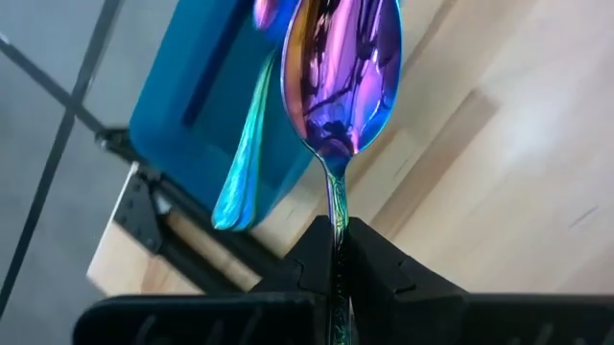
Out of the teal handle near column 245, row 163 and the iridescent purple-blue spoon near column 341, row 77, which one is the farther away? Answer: The teal handle.
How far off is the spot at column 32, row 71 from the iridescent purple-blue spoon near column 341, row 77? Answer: 2.02 m.
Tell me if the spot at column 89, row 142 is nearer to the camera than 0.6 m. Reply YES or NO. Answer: NO.
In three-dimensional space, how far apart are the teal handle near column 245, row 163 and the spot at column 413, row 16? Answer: 0.16 m.
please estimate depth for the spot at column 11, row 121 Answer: 1.60 m.
